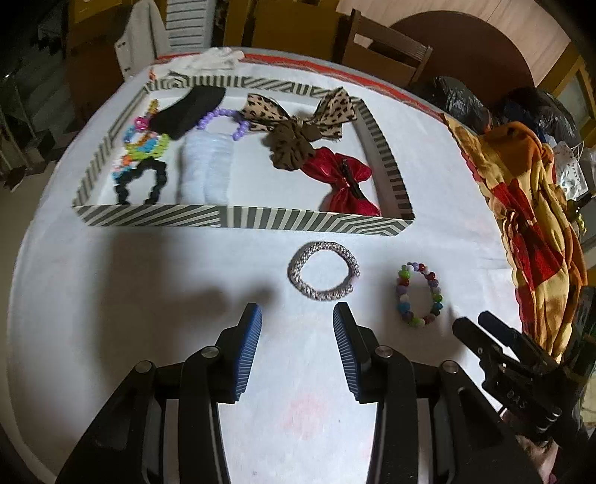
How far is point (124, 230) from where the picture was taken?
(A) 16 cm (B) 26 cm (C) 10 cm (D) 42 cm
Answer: (A)
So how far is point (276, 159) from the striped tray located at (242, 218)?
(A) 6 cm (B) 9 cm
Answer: (B)
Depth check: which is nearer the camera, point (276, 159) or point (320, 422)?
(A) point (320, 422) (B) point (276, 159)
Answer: (A)
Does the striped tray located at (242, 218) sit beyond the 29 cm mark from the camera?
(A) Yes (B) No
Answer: (B)
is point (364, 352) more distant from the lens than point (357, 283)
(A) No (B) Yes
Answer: (A)
